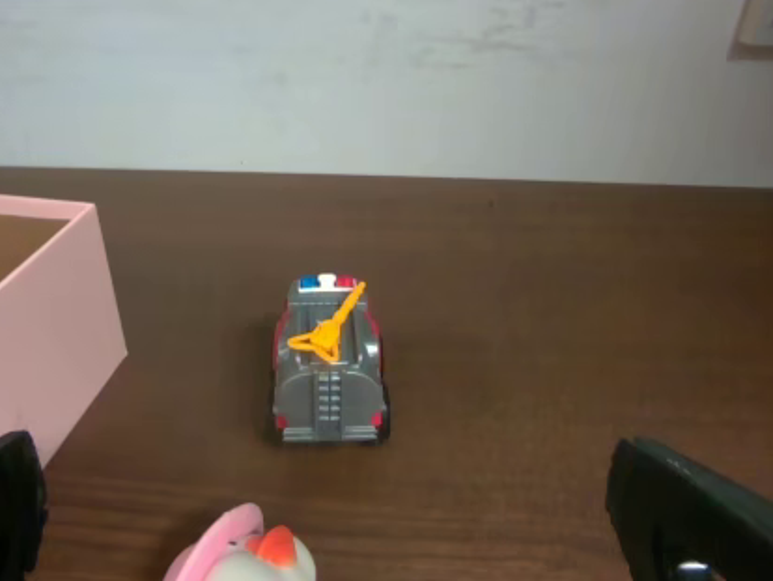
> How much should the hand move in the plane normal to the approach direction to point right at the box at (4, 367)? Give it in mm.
left 142 mm, down 85 mm
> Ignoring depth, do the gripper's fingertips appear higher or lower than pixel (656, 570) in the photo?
higher
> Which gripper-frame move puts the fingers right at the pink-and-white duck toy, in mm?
left 36 mm, down 124 mm, forward 81 mm
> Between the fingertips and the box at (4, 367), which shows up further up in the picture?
the box at (4, 367)
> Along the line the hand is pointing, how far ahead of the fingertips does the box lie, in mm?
141 mm
